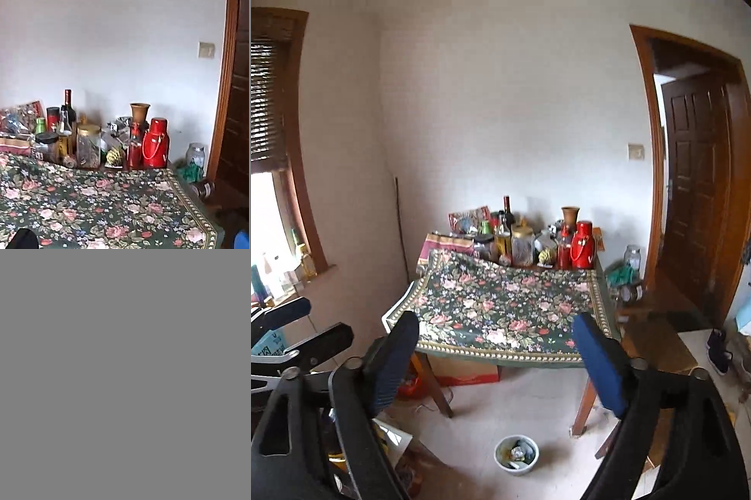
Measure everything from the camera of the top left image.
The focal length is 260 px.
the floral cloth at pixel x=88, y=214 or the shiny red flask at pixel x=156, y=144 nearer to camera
the floral cloth
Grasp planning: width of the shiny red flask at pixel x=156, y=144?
10.4 centimetres
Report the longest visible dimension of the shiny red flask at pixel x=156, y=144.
19.8 centimetres
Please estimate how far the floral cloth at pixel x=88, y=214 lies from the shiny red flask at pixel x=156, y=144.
40.0 centimetres
